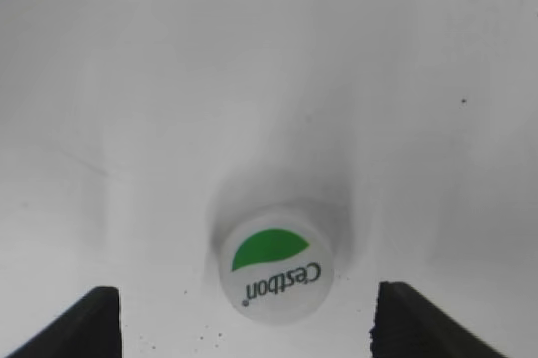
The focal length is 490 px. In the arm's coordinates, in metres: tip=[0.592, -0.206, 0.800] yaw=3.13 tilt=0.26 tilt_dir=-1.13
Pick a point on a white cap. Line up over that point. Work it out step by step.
White cap: pixel (276, 267)
Spot straight below the gripper: (252, 311)
Error right in the picture ≈ 0.006 m
Error up in the picture ≈ 0.012 m
Picture right, in the arm's axes = (cos(yaw), sin(yaw)) = (cos(3.13), sin(3.13)) = (-1.000, 0.012)
Picture up, in the arm's axes = (-sin(yaw), cos(yaw)) = (-0.012, -1.000)
Move = error right × picture right + error up × picture up = 0.006 × (-1.000, 0.012) + 0.012 × (-0.012, -1.000) = (-0.006, -0.012) m
New position = tip + move = (0.592, -0.206) + (-0.006, -0.012) = (0.586, -0.218) m
Length of the move = √((-0.006)² + (-0.012)²) = 0.013 m
Lined up before moving (within 0.02 m)? 0.013 < 0.02, so yes
